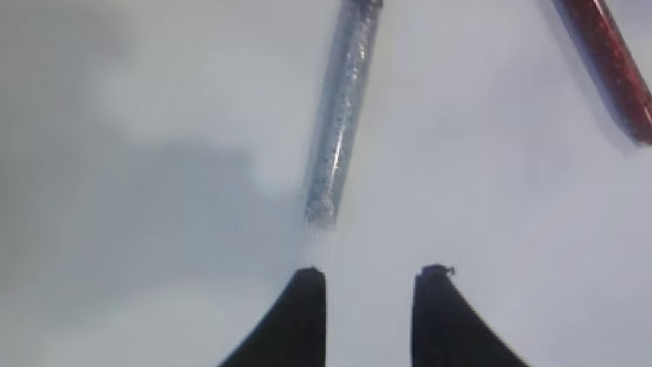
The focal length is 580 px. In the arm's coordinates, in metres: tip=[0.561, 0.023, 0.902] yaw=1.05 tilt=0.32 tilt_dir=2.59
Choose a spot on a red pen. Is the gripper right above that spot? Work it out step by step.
Red pen: pixel (590, 6)
Spot straight below the gripper: (362, 212)
Gap right in the picture: about 0.095 m
Gap up in the picture: about 0.088 m
Picture right, in the arm's axes = (cos(yaw), sin(yaw)) = (cos(1.05), sin(1.05)) = (0.498, 0.867)
Picture up, in the arm's axes = (-sin(yaw), cos(yaw)) = (-0.867, 0.498)
Move = gap right * picture right + gap up * picture up = 0.095 * (0.498, 0.867) + 0.088 * (-0.867, 0.498) = (-0.029, 0.126) m
New position = tip + move = (0.561, 0.023) + (-0.029, 0.126) = (0.532, 0.149) m
Distance to move = sqrt((-0.029)^2 + 0.126^2) = 0.129 m
Lined up (within 0.02 m)? 0.129 >= 0.02, so no
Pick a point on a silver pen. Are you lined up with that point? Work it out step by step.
Silver pen: pixel (350, 79)
Spot straight below the gripper: (362, 212)
Gap right in the picture: about -0.006 m
Gap up in the picture: about 0.058 m
Picture right, in the arm's axes = (cos(yaw), sin(yaw)) = (cos(1.05), sin(1.05)) = (0.498, 0.867)
Picture up, in the arm's axes = (-sin(yaw), cos(yaw)) = (-0.867, 0.498)
Move = gap right * picture right + gap up * picture up = -0.006 * (0.498, 0.867) + 0.058 * (-0.867, 0.498) = (-0.053, 0.024) m
New position = tip + move = (0.561, 0.023) + (-0.053, 0.024) = (0.508, 0.047) m
Distance to move = sqrt((-0.053)^2 + 0.024^2) = 0.058 m
Lined up (within 0.02 m)? 0.058 >= 0.02, so no
